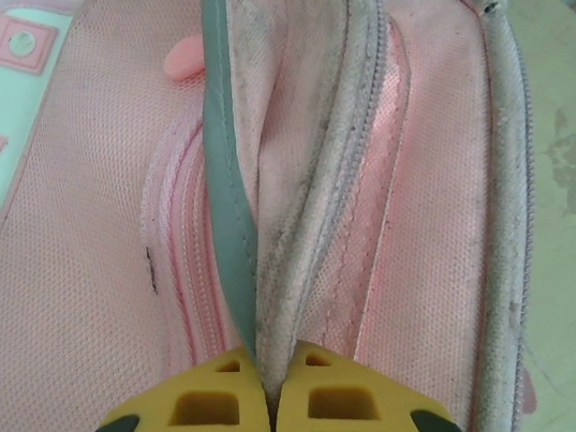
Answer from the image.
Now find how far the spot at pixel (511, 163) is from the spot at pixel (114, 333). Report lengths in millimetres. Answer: 114
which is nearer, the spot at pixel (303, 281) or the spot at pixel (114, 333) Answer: spot at pixel (303, 281)
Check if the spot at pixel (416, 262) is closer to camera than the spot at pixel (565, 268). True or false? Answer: true
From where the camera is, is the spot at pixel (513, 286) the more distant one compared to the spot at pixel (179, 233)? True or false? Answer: false
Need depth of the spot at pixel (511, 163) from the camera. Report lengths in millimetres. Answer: 95
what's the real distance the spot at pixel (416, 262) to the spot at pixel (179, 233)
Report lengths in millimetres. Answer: 64
